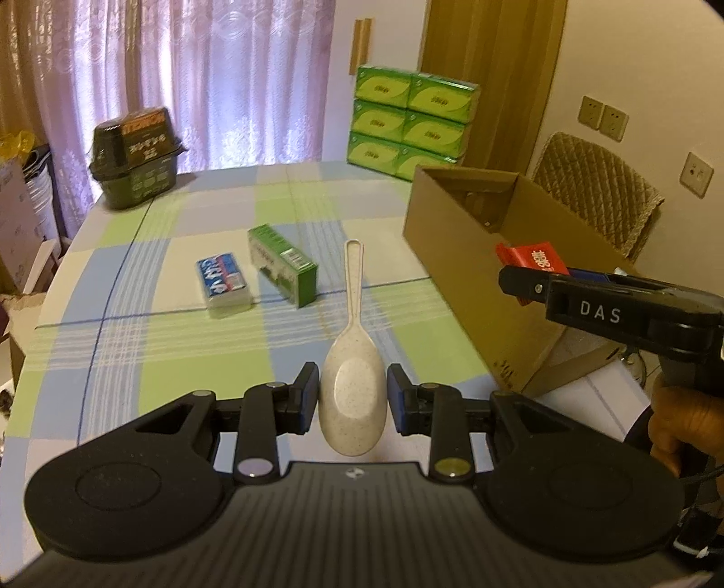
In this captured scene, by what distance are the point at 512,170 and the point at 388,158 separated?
546 millimetres

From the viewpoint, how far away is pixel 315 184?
682 millimetres

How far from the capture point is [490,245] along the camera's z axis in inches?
13.10

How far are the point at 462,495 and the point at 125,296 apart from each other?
47.1 centimetres

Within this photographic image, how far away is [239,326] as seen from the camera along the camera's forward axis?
378 millimetres

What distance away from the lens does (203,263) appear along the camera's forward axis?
407mm

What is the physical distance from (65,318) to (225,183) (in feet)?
1.42

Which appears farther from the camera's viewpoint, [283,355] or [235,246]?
[235,246]

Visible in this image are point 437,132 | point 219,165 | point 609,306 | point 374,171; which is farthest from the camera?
point 219,165

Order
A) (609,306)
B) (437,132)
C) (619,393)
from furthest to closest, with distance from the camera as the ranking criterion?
(437,132), (619,393), (609,306)

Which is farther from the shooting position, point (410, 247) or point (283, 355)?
point (410, 247)

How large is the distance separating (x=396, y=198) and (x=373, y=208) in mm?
78

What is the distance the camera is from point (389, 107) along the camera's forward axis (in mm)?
665

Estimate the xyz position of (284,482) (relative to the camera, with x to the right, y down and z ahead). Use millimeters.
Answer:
(-13, 37, 56)

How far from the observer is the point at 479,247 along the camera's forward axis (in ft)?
1.16

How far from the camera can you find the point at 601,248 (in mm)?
383

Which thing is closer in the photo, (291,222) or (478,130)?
(291,222)

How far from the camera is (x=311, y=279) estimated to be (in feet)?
1.30

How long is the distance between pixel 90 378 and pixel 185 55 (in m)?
1.43

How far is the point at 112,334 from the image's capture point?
33.3 cm

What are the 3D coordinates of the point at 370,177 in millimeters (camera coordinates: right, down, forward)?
(34, -254, 740)

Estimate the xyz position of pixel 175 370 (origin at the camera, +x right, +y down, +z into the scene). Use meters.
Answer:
(-0.191, 0.087, 0.316)

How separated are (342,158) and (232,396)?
51.18 inches
